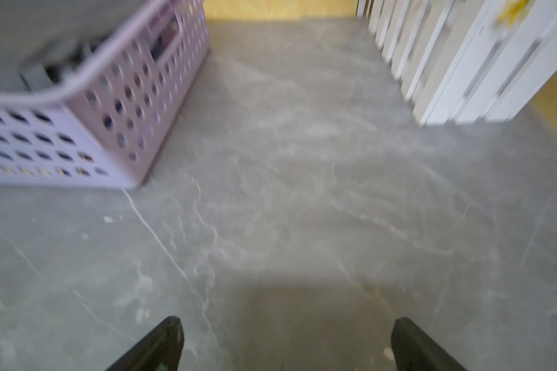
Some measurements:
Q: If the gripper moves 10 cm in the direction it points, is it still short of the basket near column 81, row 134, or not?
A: No
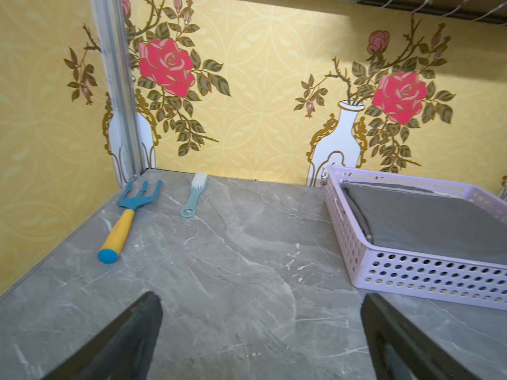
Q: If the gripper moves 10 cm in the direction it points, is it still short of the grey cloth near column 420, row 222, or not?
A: Yes
